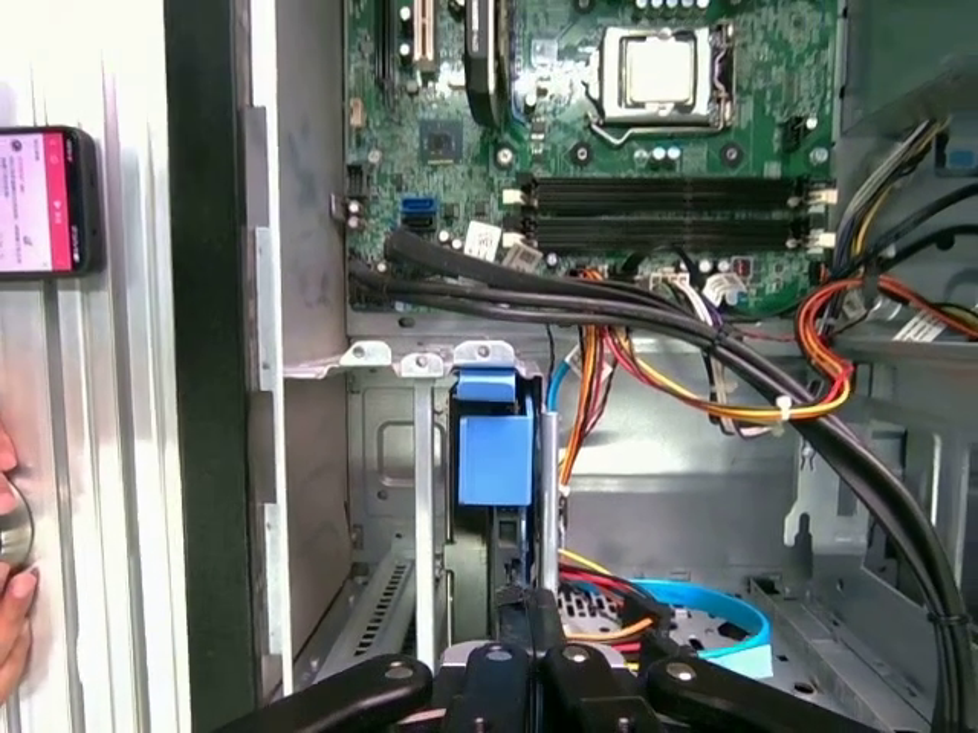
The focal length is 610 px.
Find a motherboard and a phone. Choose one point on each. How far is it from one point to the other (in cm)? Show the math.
Motherboard: at (644, 141), depth ≈ 30.2 cm
Phone: at (52, 237), depth ≈ 31.9 cm
Offset across the image ≈ 31.4 cm
Depth offset = 31.9 - 30.2 = 1.7 cm
Distance = √(offset across the image² + depth offset²) = √(31.4² + 1.7²) = 31.4 cm
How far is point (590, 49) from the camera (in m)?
0.299
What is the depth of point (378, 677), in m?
0.102
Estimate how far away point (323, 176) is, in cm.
27.8
